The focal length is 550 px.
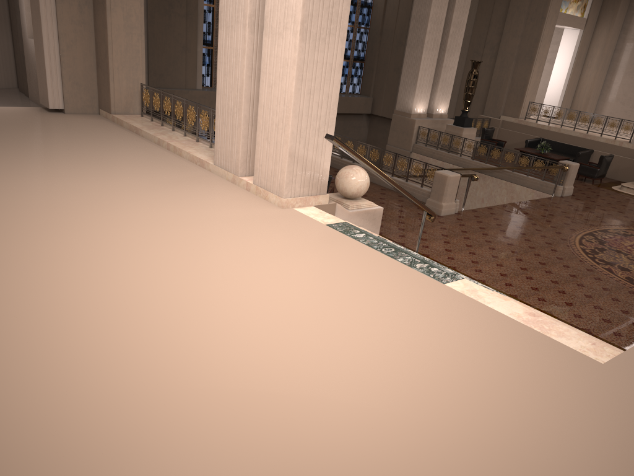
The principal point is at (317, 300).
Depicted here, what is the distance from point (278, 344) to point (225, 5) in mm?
5147

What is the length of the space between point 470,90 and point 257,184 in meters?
11.3

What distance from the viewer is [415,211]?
1100 cm

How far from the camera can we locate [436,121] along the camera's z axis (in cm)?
1723

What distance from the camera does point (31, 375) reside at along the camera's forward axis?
3230 millimetres

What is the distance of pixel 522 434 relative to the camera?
3278mm

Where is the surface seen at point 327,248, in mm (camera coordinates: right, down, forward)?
(114, -543, 5723)

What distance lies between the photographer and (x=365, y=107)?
78.9 feet

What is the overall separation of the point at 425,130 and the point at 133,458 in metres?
15.7

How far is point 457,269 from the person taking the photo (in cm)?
835

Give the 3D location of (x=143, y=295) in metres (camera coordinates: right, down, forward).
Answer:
(-1.37, -0.04, 4.30)

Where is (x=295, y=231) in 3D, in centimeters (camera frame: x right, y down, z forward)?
(-25, -77, 609)

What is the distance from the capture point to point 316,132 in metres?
6.65

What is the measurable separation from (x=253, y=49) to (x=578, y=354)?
522cm

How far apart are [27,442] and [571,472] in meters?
2.89

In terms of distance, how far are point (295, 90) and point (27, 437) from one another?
478cm

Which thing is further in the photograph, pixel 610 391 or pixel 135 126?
pixel 135 126

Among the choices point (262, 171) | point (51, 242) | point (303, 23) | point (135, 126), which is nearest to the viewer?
point (51, 242)

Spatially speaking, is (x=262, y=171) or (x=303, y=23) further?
(x=262, y=171)

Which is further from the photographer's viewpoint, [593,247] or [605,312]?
[593,247]

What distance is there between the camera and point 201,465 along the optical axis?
9.00 ft

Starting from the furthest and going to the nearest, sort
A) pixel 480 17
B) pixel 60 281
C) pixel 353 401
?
pixel 480 17 → pixel 60 281 → pixel 353 401

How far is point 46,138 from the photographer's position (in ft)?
28.5
